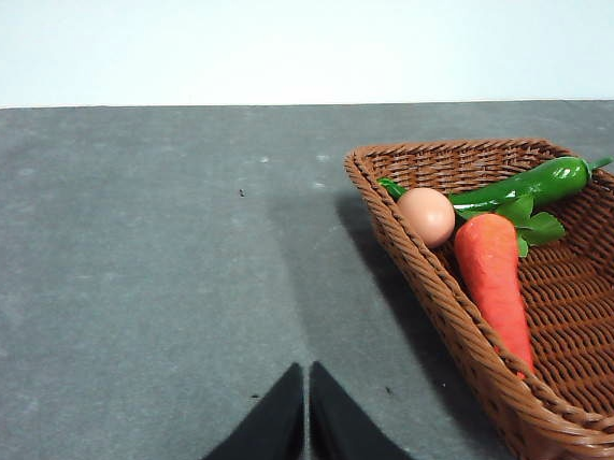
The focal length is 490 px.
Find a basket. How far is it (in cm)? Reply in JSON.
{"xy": [570, 419], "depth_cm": 18.2}
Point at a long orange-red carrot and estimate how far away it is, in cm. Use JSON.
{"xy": [486, 247], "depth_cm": 31.1}
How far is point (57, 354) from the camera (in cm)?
28.7
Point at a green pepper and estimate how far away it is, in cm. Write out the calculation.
Pixel: (558, 177)
Edge pixels: (528, 171), (539, 204)
Size in the image = sqrt((539 - 528)**2 + (204 - 171)**2) = 35 px
Real size ~ 2.9 cm
Depth = focal length * real size / size in the image = 490 * 2.9 / 35 = 40.6 cm
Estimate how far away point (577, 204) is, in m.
0.389
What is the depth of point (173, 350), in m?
0.293
